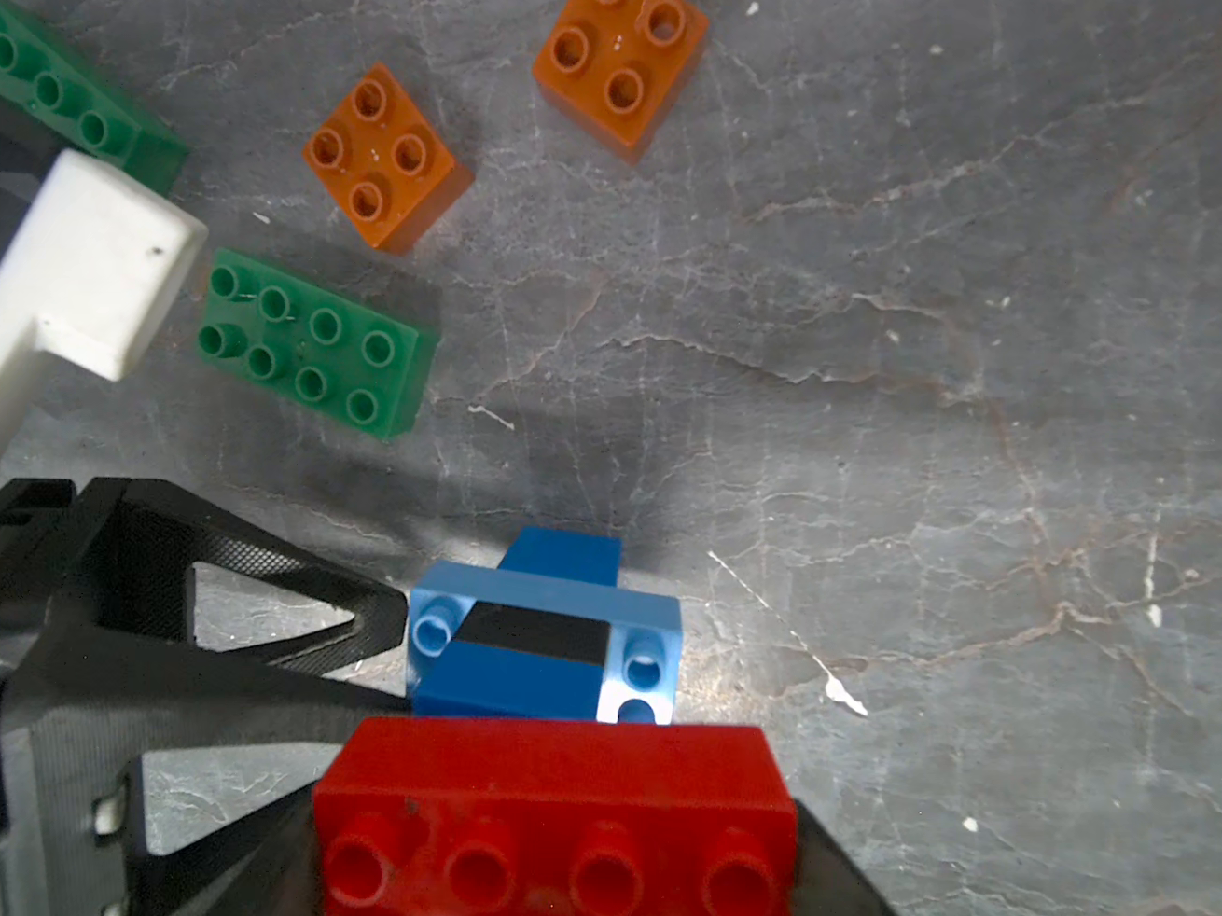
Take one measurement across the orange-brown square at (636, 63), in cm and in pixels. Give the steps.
Real size: about 3.4 cm
Opposite edges: (558, 17), (680, 90)
Size in pixels = sqrt((680 - 558)^2 + (90 - 17)^2) = 142 px
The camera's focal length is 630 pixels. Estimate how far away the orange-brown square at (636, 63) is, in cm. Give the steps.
Depth = focal length * real size / size in pixels = 630 * 3.4 / 142 = 15.1 cm
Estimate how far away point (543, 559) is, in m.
0.178
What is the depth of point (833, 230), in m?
0.170
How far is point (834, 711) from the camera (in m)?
0.195
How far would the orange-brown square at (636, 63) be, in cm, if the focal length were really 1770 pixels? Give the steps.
Depth = focal length * real size / size in pixels = 1770 * 3.4 / 142 = 42.4 cm
